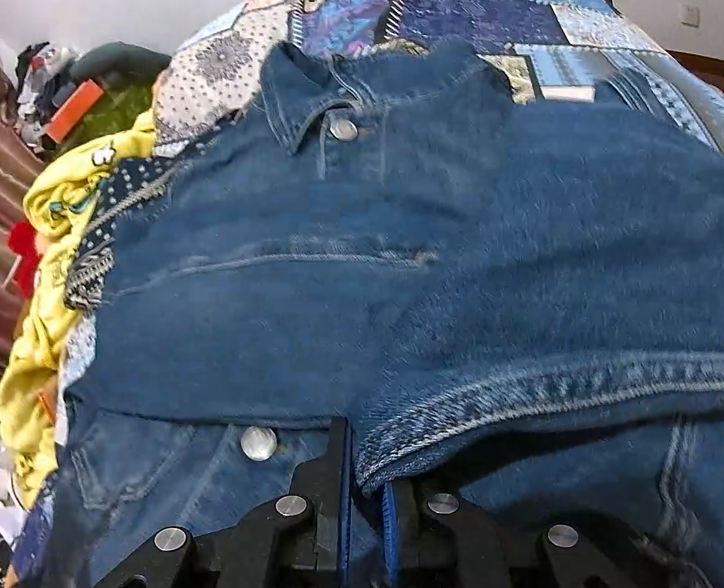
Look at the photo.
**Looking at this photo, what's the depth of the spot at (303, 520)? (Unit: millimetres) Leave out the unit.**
66

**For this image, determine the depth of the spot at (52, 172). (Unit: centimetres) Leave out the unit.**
47.1

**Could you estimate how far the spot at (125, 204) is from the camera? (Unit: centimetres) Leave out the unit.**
41.5

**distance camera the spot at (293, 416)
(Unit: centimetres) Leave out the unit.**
14.9

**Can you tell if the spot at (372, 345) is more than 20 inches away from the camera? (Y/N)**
N.

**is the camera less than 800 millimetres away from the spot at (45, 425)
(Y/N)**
Y.

